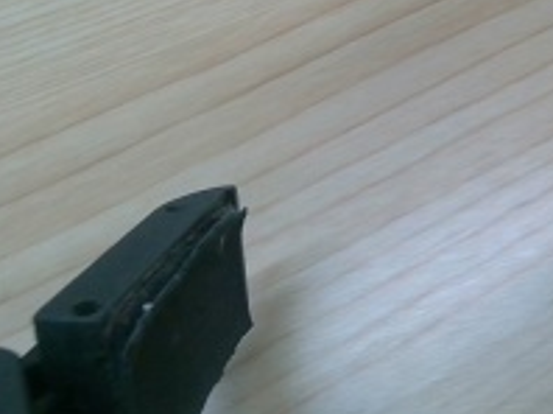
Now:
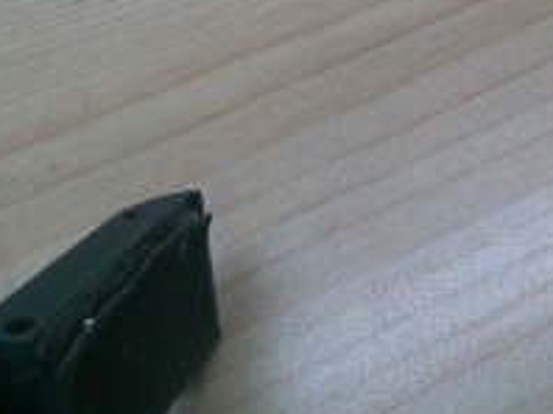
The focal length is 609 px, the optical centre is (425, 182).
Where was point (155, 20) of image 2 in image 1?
[53, 63]
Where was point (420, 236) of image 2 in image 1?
[303, 260]
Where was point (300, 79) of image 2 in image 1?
[193, 116]
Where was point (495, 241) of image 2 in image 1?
[372, 262]
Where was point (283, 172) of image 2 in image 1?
hidden
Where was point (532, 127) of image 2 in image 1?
[407, 154]
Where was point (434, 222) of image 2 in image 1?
[316, 246]
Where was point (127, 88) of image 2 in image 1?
[25, 130]
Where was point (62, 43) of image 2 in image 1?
out of view
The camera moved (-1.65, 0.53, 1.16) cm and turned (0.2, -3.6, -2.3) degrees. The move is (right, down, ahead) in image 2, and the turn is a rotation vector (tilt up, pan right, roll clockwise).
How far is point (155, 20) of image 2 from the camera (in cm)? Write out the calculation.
In image 1: (53, 63)
Lens distortion: small
With the camera's turn undone = (53, 63) rotated by (-0.2, 3.6, 2.3) degrees = (109, 56)
Parallax in x = 109 - 155 = -46 px
Pixels from centre = 109 - 425 = -316 px
Depth = (focal length · move right - pixels from centre · move ahead) / parallax = (609 · (-1.65) - (-316) · 1.16) / (-46) = (-1004.85 - (-366.56)) / (-46) = -638.29 / (-46) = 13.9 cm
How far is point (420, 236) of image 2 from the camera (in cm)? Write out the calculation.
In image 1: (303, 260)
Lens distortion: small
With the camera's turn undone = (303, 260) rotated by (-0.2, 3.6, 2.3) degrees = (339, 257)
Parallax in x = 339 - 420 = -81 px
Pixels from centre = 339 - 425 = -86 px
Depth = (focal length · move right - pixels from centre · move ahead) / parallax = (609 · (-1.65) - (-86) · 1.16) / (-81) = (-1004.85 - (-99.76)) / (-81) = -905.09 / (-81) = 11.2 cm
